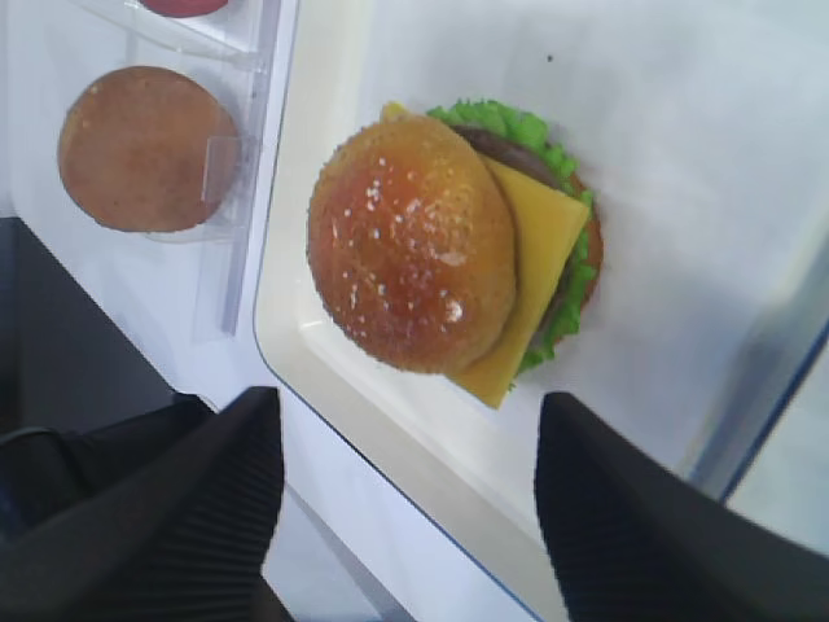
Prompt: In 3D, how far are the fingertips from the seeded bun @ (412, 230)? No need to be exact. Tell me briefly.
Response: The distance from the fingertips to the seeded bun @ (412, 230) is 9 centimeters.

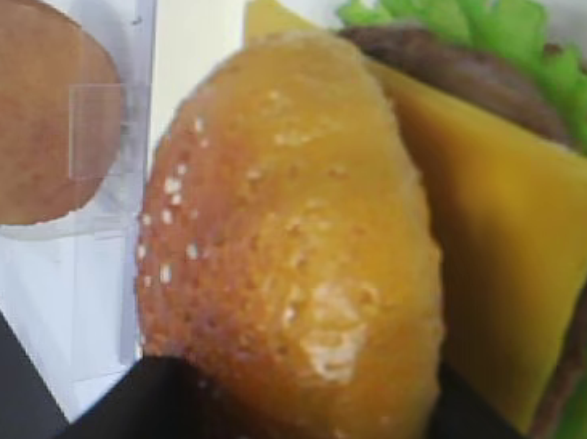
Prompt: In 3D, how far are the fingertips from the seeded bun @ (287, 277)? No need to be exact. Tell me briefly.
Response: The distance from the fingertips to the seeded bun @ (287, 277) is 3 centimeters.

